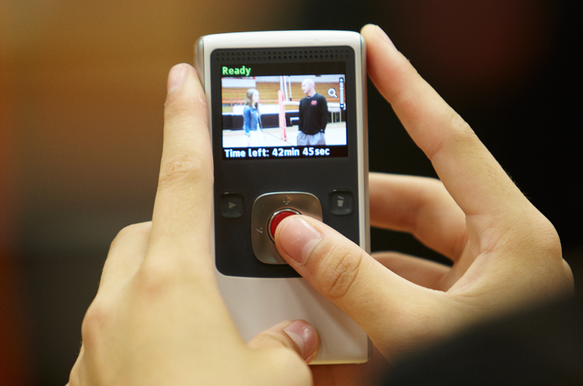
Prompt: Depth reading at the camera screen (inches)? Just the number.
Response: 5.9

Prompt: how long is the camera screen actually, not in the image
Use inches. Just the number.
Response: 1.6

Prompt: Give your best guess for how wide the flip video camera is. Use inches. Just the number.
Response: 1.9

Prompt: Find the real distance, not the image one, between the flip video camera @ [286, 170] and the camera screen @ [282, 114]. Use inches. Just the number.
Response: 0.7

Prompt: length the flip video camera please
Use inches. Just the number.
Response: 4.2

